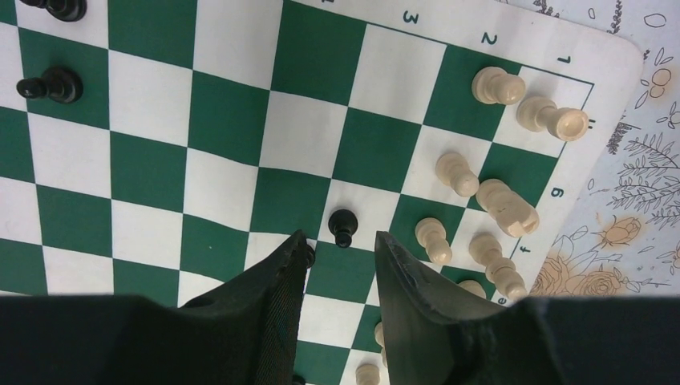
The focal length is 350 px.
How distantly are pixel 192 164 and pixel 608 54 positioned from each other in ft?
0.667

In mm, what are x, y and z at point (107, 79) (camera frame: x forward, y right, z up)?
(157, -108, 53)

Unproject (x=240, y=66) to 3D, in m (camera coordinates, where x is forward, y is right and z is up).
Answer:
(0.152, -0.045, 0.057)

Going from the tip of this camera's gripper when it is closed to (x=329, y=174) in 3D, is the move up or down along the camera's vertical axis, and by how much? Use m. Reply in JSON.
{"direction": "up", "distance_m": 0.029}

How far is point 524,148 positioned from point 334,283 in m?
0.125

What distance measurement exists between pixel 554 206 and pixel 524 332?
0.181 meters

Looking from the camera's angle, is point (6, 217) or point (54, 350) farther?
point (6, 217)

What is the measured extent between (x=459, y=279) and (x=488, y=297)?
0.023 metres

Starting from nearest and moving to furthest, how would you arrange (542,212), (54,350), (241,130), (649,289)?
(54,350)
(241,130)
(542,212)
(649,289)

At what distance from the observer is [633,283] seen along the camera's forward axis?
210 millimetres

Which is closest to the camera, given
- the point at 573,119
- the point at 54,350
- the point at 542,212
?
the point at 54,350

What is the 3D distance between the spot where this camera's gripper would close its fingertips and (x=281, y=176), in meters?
0.049

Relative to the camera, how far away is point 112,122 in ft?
0.539

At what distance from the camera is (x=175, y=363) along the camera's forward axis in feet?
0.132

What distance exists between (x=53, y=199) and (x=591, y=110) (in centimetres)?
27.6

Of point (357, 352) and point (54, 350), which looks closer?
point (54, 350)

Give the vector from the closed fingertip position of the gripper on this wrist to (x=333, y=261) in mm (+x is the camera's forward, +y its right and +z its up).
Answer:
(47, -4, -18)

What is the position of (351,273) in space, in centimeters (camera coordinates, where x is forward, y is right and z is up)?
(20.0, 0.5, -4.4)

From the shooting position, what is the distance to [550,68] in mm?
159

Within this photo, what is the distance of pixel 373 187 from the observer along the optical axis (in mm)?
180

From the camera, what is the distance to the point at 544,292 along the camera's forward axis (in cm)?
21.1

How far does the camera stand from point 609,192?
186mm

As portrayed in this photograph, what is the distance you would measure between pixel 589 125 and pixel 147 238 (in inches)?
9.33

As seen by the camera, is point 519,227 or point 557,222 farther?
point 557,222

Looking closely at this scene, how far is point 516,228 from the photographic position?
0.150m

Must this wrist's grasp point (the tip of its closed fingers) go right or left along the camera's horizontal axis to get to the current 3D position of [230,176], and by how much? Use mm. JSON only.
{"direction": "left", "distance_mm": 56}

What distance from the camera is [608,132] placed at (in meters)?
0.171
